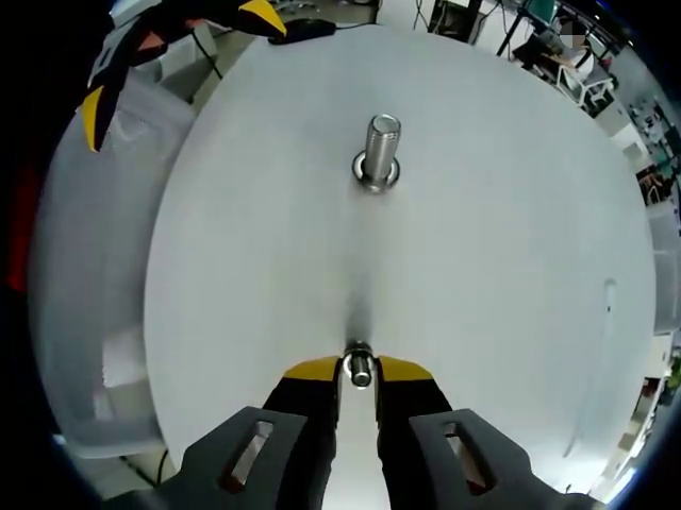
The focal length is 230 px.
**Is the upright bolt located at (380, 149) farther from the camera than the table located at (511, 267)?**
No

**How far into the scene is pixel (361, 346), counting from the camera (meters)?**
Roughly 0.152 m

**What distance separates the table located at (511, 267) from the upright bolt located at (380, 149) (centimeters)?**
Roughly 14.8 cm

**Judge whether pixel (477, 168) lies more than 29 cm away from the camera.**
No

